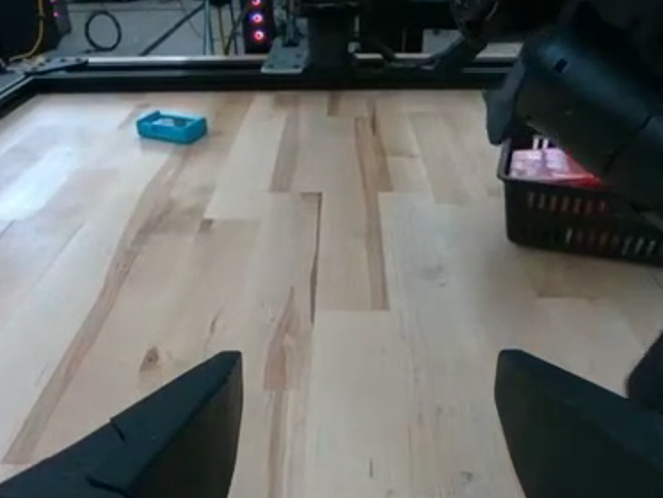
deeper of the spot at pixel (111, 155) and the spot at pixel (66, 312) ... The spot at pixel (111, 155)
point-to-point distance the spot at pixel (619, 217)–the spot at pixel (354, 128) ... 30.5 cm
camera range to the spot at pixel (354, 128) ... 59.8 cm
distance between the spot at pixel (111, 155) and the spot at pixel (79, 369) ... 30.5 cm
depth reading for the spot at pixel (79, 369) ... 29.3 cm
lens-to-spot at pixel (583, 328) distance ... 32.0 cm
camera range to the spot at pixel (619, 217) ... 35.5 cm
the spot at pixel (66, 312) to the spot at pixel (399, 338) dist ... 19.4 cm
